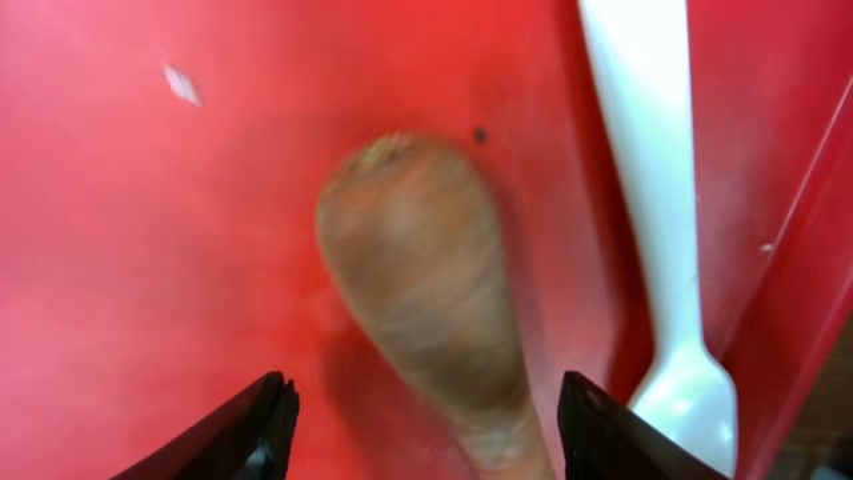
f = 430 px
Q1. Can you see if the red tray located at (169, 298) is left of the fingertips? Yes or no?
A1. Yes.

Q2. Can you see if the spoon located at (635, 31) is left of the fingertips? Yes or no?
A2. No.

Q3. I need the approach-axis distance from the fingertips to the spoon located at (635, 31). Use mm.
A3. In the gripper's forward direction, the gap from the tips to the spoon located at (635, 31) measures 30 mm.

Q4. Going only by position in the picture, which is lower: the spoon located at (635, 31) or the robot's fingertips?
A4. The robot's fingertips are lower in the picture.

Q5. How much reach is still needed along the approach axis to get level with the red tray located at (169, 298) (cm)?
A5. The remaining forward travel before the fingers are even with the red tray located at (169, 298) is 1.6 cm.

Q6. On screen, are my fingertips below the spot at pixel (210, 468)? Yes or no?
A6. No.

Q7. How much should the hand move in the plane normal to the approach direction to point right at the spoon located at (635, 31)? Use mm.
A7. Aligning the claw with the spoon located at (635, 31) in the gripper frame takes 45 mm right and 72 mm up.

